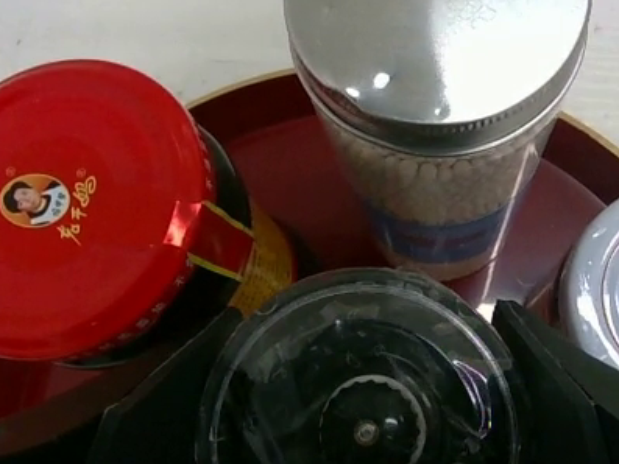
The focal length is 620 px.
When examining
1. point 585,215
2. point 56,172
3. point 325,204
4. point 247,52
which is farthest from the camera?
point 247,52

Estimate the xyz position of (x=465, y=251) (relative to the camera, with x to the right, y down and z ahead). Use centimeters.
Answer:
(5.0, 0.6, 19.3)

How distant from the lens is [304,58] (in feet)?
0.371

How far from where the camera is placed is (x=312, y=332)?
113mm

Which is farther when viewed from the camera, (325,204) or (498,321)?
(325,204)

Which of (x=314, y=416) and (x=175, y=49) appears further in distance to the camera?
(x=175, y=49)

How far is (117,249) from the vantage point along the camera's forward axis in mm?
126

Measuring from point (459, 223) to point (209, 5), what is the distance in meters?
0.201

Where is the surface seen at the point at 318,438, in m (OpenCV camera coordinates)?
(0.002, 0.036, 0.108)

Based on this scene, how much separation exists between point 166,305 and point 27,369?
16.9cm

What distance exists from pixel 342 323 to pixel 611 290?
7.2 centimetres

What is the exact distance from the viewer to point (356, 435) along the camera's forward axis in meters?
0.106

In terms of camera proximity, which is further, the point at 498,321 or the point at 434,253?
the point at 434,253

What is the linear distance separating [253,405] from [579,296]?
0.271 feet

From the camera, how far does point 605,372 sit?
0.090m

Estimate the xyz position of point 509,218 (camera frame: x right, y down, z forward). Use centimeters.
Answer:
(6.3, -0.4, 18.7)

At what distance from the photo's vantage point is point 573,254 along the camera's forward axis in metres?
0.146

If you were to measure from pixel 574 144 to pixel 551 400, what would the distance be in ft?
0.541

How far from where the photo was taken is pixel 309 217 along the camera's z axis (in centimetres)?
26.3

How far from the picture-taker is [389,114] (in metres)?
0.108

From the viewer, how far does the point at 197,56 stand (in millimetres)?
300

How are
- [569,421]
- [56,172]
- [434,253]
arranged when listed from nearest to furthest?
[569,421]
[56,172]
[434,253]

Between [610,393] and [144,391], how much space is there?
69 millimetres
